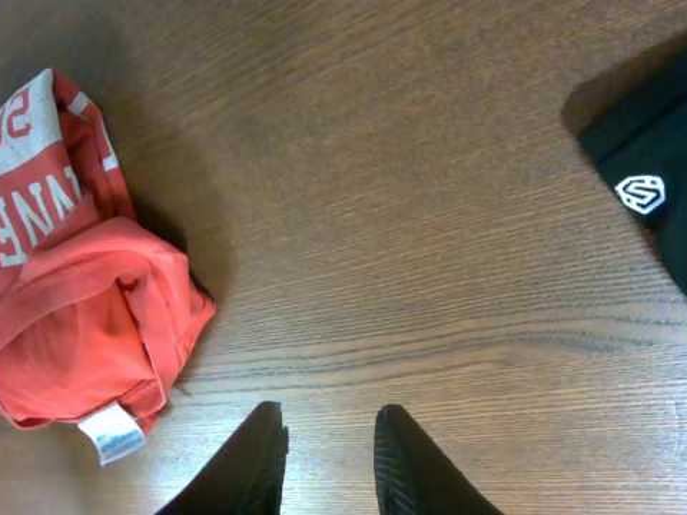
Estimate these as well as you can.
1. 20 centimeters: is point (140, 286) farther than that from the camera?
yes
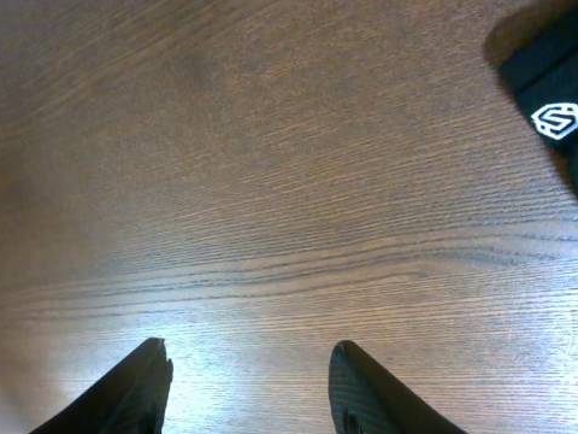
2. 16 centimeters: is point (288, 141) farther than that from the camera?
yes
